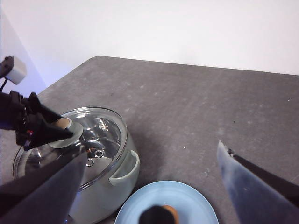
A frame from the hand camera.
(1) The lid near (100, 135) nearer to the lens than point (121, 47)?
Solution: Yes
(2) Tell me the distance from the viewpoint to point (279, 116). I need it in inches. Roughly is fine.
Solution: The depth is 23in.
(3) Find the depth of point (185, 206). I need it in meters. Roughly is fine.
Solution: It's 0.43m away.
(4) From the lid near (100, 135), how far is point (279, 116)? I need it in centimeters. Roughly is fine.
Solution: About 48cm, straight-line.
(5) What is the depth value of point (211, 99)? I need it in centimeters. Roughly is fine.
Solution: Approximately 68cm.
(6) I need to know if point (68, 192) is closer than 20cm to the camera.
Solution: Yes
